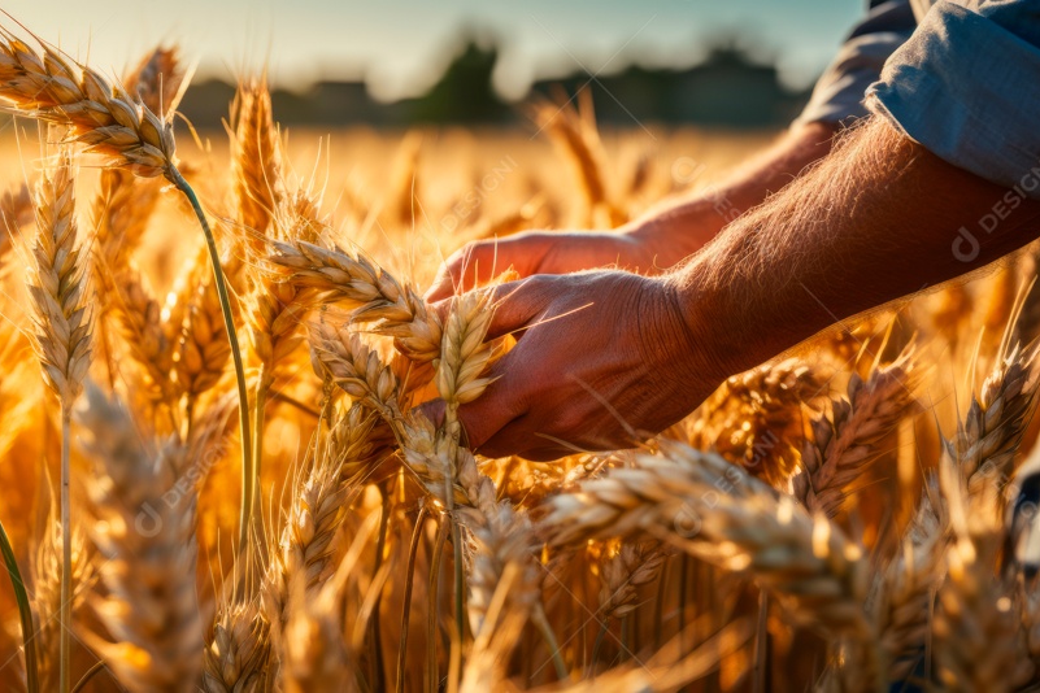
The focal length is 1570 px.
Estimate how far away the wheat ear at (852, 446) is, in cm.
77.0
